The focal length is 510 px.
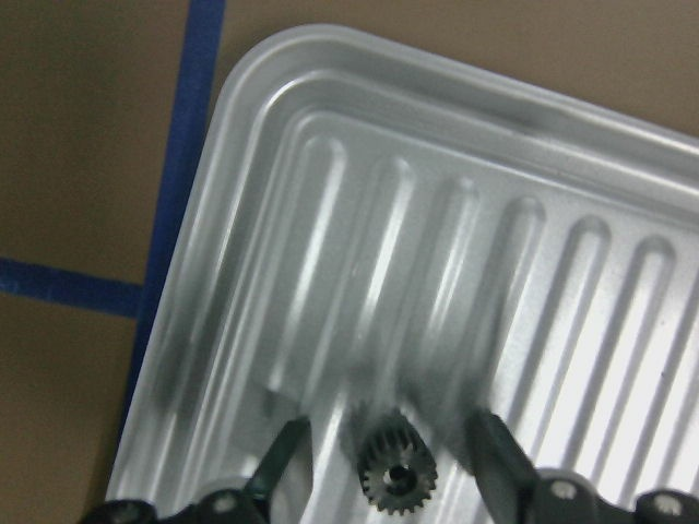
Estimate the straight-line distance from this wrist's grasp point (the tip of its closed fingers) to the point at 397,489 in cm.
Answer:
1.8

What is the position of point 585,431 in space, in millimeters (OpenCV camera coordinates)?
(71, 52, 154)

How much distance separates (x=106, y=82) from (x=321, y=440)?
0.399ft

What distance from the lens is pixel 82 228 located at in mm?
147

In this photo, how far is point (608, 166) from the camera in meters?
0.15

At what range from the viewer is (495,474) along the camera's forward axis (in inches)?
5.13

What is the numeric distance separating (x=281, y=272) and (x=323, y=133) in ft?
0.14

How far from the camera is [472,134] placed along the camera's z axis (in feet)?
0.48

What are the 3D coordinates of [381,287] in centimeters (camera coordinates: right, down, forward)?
(0.9, 0.8, 15.0)

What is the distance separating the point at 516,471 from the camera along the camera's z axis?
0.12 metres

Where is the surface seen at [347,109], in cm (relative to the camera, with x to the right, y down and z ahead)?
(-0.1, -4.4, 14.6)

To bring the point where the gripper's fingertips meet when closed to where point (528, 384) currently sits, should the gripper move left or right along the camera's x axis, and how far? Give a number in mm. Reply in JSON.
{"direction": "right", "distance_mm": 41}

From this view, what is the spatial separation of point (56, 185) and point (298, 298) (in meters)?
0.08

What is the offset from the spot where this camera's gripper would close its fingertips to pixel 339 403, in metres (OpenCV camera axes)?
(-0.016, -0.015, -0.009)

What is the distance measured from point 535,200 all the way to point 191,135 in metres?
0.10

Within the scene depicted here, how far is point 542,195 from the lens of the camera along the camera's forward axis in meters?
0.15

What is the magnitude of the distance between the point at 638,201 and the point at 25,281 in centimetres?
18.1

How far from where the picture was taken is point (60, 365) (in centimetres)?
14.9

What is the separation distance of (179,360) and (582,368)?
119 mm

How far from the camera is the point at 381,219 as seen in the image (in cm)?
14.9

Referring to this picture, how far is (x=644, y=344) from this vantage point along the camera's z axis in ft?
0.50
